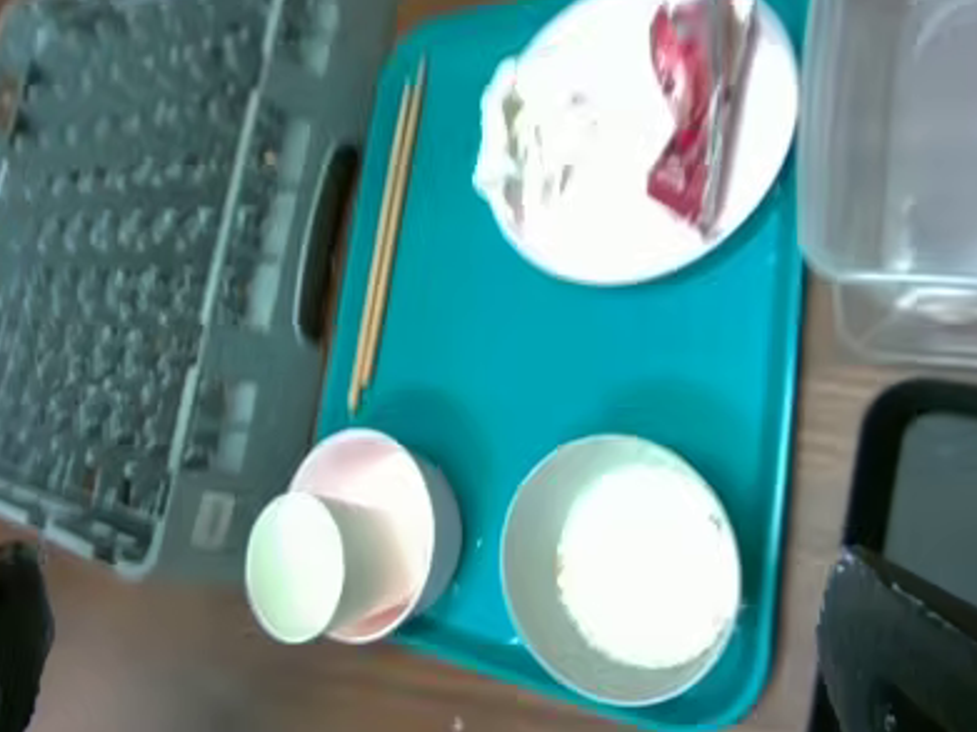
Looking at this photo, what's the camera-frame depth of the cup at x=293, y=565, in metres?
0.44
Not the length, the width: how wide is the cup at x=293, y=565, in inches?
3
